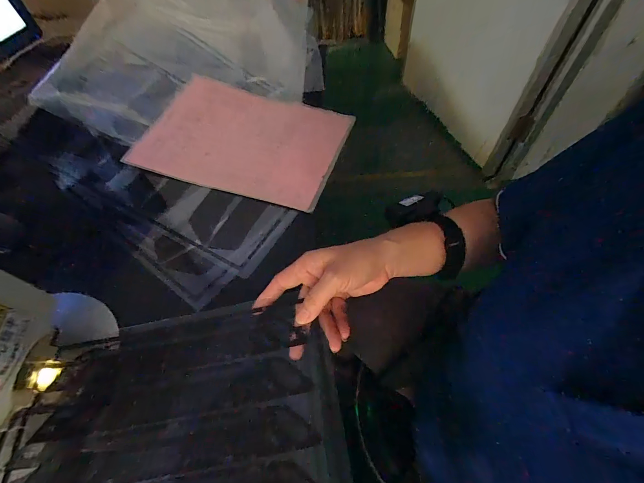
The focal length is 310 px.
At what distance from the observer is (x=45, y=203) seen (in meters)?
0.44

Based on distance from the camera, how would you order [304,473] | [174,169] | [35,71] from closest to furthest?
[304,473], [174,169], [35,71]

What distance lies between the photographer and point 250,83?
1.814ft

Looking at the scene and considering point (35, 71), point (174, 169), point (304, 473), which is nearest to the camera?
point (304, 473)

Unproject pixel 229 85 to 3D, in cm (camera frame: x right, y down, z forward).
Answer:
(-16.6, -27.9, 54.5)

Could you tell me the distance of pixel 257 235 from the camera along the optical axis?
0.38m

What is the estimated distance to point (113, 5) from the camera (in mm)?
548

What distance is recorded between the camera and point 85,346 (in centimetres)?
31.7

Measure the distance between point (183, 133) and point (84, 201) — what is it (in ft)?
0.57

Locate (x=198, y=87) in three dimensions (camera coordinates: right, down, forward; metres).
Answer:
(-0.216, -0.270, 0.535)

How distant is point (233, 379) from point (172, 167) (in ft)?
1.06

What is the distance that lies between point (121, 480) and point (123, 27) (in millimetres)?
679

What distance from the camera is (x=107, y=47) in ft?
1.72

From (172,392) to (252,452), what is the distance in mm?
95

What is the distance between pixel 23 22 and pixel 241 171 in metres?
0.49

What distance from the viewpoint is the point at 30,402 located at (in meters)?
0.29

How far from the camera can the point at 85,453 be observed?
26.6 cm

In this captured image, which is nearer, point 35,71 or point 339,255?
point 339,255

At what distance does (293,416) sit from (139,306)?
0.679 ft

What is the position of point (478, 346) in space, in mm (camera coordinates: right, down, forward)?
(193, 129, 375)

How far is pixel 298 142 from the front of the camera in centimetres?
48.0

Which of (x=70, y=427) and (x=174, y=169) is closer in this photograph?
(x=70, y=427)

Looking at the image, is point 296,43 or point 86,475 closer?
point 86,475
